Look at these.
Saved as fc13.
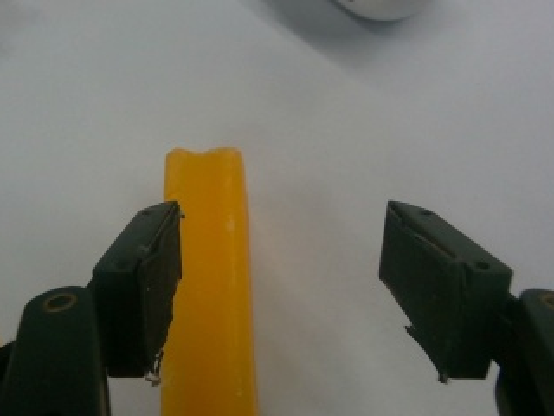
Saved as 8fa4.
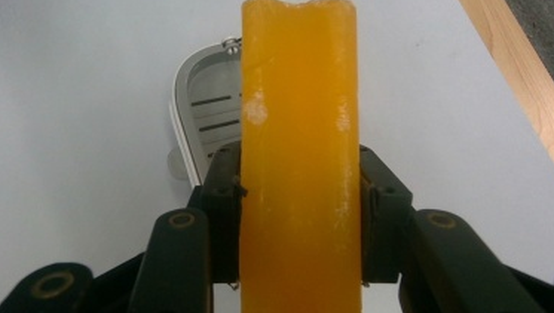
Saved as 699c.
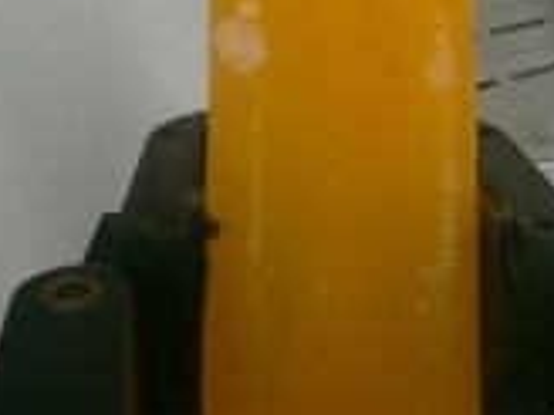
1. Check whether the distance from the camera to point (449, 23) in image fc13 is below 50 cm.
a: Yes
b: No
a
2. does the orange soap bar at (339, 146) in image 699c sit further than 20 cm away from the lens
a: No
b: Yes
a
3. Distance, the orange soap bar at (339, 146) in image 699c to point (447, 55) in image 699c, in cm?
1.6 cm.
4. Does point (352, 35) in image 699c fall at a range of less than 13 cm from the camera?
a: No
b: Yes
b
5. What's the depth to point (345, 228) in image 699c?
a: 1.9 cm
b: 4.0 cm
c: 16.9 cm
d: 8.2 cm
d
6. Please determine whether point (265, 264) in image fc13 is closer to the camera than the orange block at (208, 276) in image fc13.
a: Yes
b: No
b
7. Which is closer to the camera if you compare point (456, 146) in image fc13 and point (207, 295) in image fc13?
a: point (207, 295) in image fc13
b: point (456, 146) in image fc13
a
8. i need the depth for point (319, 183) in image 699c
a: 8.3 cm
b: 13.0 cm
a
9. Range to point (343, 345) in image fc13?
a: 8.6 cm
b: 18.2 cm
b
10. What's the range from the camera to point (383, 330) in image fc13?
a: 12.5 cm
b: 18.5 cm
b
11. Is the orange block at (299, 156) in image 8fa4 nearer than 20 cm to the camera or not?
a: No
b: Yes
b
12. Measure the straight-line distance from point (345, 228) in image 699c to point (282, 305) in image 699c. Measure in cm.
1.1 cm.
